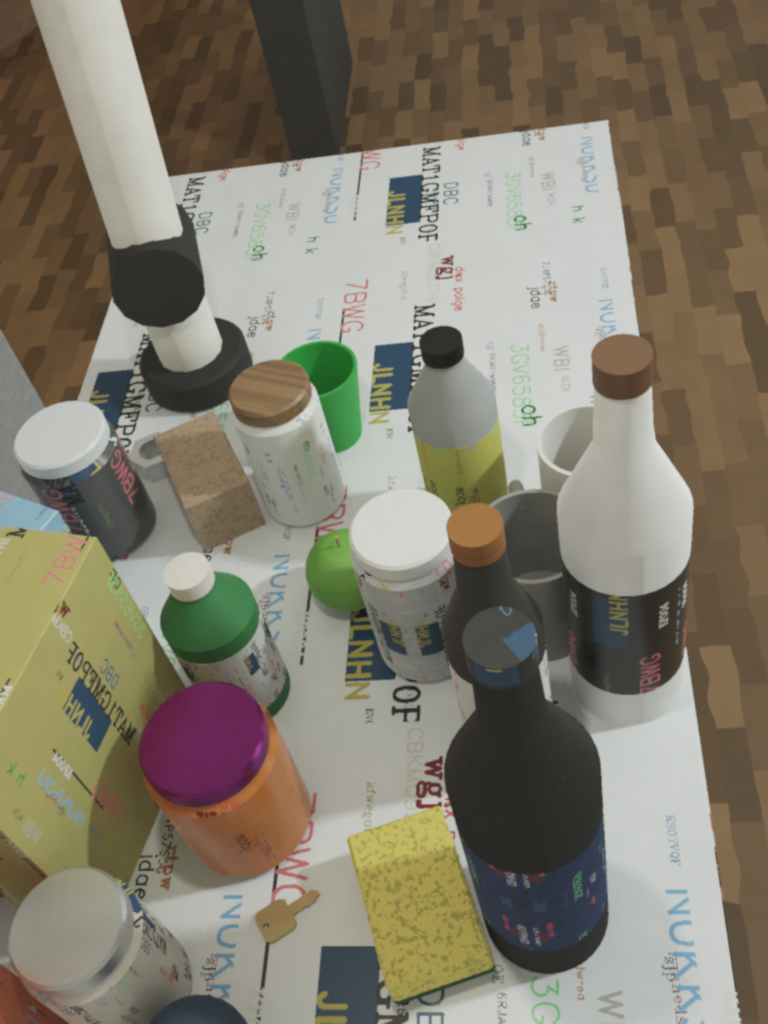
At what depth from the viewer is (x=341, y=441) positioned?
93.9cm

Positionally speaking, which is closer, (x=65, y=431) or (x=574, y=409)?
(x=574, y=409)

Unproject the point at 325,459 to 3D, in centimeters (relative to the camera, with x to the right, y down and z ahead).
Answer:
(-4.6, -4.2, 86.1)

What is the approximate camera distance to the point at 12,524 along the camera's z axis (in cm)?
78.6

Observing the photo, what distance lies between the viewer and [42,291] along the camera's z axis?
2.301 m

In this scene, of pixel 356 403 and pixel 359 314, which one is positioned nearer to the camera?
pixel 356 403

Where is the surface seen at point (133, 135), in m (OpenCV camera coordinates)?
(-0.192, -0.288, 0.833)

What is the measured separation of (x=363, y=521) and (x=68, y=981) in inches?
12.51

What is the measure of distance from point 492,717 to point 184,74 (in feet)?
8.930

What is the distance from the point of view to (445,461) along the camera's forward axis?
0.789 m

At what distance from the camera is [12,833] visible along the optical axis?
596 millimetres

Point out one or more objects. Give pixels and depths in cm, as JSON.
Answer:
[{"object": "key", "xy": [282, 916], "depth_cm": 68.8}]

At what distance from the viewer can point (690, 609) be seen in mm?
1519

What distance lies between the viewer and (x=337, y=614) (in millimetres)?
838

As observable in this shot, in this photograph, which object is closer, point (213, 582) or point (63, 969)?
point (63, 969)

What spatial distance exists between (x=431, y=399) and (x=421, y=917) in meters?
0.339

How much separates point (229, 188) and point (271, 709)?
709mm

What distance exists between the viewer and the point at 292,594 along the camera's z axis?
2.815ft
